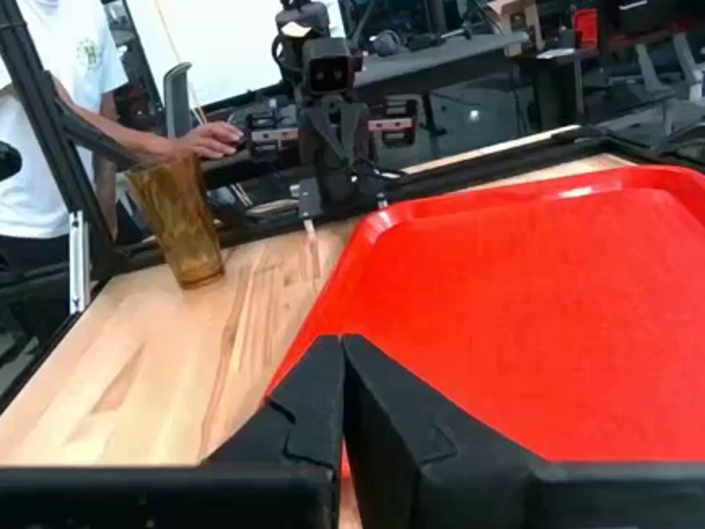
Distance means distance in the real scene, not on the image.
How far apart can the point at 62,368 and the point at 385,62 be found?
3.367ft

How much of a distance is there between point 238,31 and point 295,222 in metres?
2.646

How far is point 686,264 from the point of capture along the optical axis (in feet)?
1.497

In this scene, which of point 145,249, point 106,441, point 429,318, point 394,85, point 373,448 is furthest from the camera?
point 394,85

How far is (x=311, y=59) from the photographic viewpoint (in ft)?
1.745

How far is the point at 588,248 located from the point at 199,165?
44.6cm

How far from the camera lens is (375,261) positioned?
60.1cm

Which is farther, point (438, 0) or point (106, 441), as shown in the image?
point (438, 0)

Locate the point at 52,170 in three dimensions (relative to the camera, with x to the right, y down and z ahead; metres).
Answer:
(-0.412, -0.130, 0.686)

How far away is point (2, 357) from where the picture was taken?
8.426 ft

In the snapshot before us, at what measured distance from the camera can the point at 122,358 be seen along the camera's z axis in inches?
20.43

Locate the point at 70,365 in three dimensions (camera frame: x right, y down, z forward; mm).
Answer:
(-299, 107, 532)

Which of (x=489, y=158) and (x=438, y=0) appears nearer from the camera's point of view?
(x=489, y=158)

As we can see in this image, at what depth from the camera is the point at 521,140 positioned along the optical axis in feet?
2.926

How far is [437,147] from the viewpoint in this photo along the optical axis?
138.85 inches

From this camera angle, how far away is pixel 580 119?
11.889 feet

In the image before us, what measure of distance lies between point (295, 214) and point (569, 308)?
0.435 meters

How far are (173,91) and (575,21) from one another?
1.711 m

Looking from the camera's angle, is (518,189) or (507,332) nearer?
(507,332)

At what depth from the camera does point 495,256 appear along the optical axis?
54.9 centimetres

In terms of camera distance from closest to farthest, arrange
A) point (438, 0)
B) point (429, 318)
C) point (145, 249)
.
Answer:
point (429, 318) < point (145, 249) < point (438, 0)

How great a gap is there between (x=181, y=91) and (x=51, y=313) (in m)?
1.526

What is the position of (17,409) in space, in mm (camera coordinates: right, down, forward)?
(-320, 139, 472)
